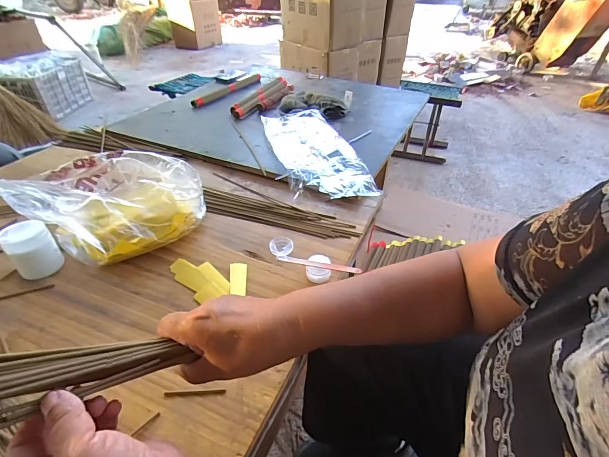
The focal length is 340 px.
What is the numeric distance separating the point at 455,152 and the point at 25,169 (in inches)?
65.53

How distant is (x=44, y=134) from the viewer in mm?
1763

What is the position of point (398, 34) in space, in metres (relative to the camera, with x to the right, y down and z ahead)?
(0.554, -1.139, 1.987)

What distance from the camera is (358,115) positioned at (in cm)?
93.7

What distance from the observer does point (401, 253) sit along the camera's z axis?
1.036m

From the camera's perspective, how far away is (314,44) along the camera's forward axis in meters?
1.739

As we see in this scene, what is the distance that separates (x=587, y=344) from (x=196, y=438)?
33.3 cm

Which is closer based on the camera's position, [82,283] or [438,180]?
[82,283]

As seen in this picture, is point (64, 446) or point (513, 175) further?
point (513, 175)

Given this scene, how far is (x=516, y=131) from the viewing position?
1.862 m

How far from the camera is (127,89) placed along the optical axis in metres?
2.404

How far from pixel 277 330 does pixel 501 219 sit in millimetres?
1257

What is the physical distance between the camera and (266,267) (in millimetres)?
519

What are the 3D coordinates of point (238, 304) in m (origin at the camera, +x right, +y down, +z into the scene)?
(-0.055, 0.064, 0.291)

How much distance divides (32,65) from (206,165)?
195.7 centimetres

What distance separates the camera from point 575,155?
65.65 inches

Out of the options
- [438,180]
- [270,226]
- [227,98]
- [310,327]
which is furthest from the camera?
[438,180]

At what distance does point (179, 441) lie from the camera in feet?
1.097

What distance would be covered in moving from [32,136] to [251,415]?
2.018m

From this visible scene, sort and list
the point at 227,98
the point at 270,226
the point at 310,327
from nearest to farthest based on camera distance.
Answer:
the point at 310,327
the point at 270,226
the point at 227,98

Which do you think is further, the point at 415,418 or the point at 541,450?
the point at 415,418

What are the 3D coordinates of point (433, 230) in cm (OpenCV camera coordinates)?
(47.4, 0.6, 123.6)

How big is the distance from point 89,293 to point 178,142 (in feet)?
1.450
